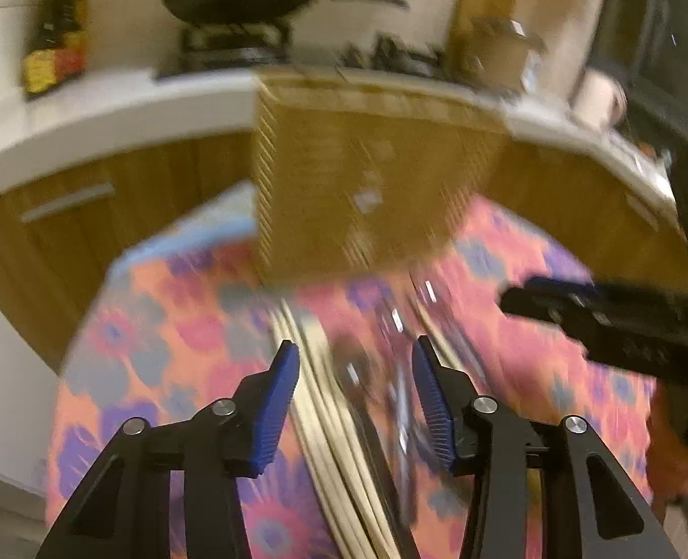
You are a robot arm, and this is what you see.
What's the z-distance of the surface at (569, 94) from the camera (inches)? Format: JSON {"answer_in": 41.4}
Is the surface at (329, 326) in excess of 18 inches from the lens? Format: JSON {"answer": false}
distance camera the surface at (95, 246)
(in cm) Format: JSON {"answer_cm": 31.6}
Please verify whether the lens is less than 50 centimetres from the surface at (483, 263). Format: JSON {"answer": true}
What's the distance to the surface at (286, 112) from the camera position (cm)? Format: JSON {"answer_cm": 13.8}
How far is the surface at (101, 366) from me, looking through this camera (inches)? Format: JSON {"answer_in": 6.4}
